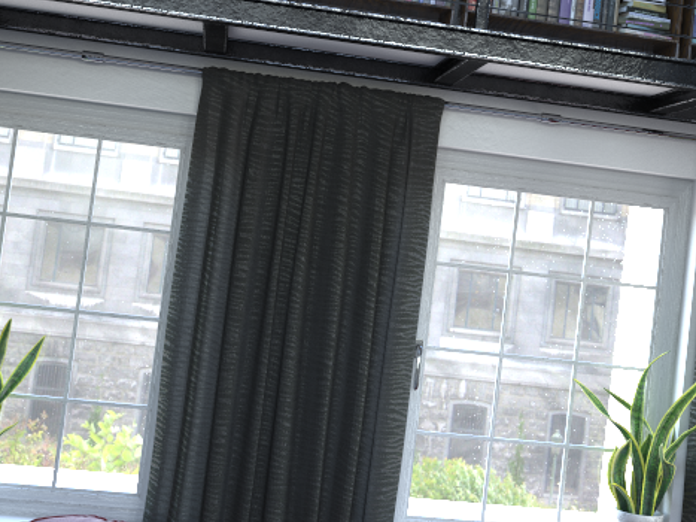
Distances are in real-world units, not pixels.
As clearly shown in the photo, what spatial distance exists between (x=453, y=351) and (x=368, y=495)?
2.25 ft

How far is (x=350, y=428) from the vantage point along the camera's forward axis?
5082 mm

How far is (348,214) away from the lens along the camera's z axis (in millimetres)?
5091

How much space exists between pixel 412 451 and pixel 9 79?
84.0 inches

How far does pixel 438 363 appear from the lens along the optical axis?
5.40 m

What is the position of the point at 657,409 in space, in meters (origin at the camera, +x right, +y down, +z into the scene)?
(1.29, 0.62, 5.48)

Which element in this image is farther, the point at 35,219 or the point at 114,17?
the point at 35,219

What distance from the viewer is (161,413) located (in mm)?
5098

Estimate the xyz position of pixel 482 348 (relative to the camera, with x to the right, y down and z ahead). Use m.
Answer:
(0.55, 0.36, 5.42)

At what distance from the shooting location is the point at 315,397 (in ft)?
16.7

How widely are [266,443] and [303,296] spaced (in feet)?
1.89

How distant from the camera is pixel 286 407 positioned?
5070mm

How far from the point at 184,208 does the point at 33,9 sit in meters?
0.92

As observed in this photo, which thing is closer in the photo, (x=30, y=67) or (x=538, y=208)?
(x=30, y=67)

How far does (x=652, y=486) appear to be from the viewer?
5.30 m

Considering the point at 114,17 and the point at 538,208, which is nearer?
the point at 114,17

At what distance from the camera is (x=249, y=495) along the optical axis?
506 centimetres

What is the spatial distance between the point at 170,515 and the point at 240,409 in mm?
458

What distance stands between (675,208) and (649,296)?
386 mm

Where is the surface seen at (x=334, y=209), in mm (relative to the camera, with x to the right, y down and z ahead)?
(-50, -198, 5082)

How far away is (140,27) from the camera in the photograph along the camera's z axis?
5057 mm
